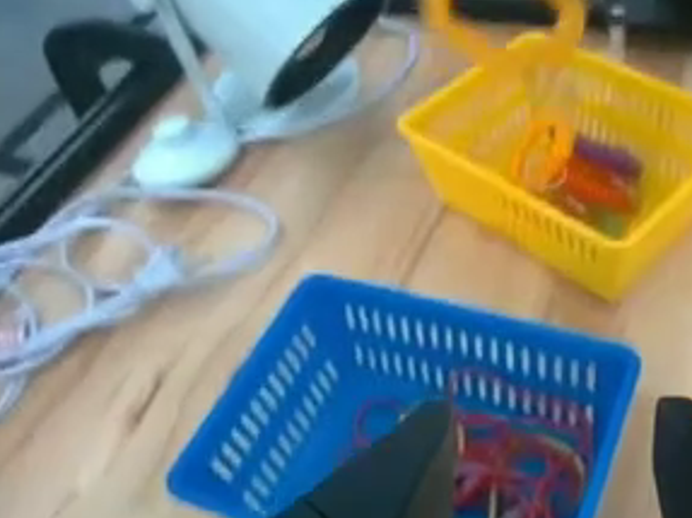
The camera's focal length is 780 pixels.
Between the spot at pixel (165, 198) and the spot at pixel (51, 336), the greater distance from the camera belongs to the spot at pixel (165, 198).
Measured from the camera, the spot at pixel (500, 299) is 0.394 m away.
Between the spot at pixel (39, 307) and the spot at pixel (256, 449), the one lying at greater depth is the spot at pixel (39, 307).
The straight-line distance between the spot at pixel (165, 198) and the spot at pixel (500, 299) is 0.230 m.
